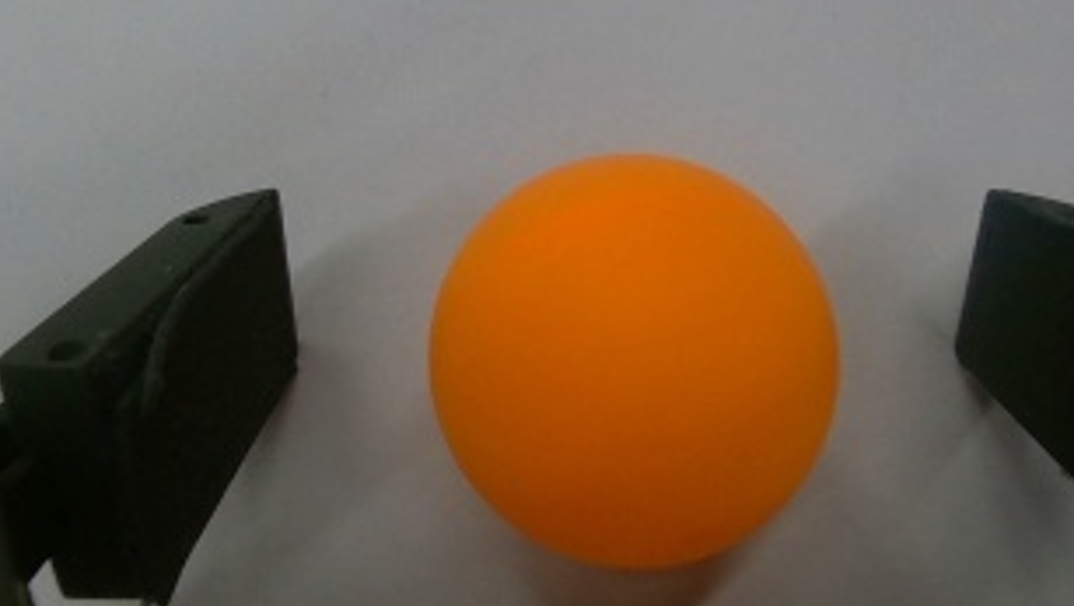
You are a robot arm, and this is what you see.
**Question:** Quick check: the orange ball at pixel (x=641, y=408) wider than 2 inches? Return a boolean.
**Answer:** False

